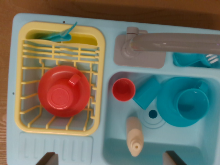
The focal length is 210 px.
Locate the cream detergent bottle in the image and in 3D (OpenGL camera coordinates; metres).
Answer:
[134, 135], at (0.038, -0.084, -0.343)

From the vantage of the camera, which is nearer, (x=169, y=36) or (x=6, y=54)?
(x=169, y=36)

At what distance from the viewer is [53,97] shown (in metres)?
0.37

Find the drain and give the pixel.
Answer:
(152,114)

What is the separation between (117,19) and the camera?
44.4 cm

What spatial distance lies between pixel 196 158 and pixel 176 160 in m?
0.33

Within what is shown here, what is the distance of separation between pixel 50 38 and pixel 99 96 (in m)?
0.13

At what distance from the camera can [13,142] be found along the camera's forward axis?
36.2cm

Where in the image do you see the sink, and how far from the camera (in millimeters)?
(113,144), 425 millimeters

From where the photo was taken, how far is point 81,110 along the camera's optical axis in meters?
0.40

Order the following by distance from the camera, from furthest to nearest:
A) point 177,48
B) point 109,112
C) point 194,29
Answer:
point 109,112, point 194,29, point 177,48

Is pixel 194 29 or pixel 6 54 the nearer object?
pixel 194 29

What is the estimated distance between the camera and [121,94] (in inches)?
16.48

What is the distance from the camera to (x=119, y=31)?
351mm

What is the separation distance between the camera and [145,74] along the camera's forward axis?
415mm

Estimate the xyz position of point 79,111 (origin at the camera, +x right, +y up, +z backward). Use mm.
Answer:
(-61, -51, -404)

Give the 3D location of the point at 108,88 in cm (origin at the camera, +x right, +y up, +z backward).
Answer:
(-0.5, -0.6, -37.8)

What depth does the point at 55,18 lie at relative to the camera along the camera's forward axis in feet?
1.17

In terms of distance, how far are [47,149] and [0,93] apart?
179 millimetres

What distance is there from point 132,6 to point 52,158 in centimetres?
38.1
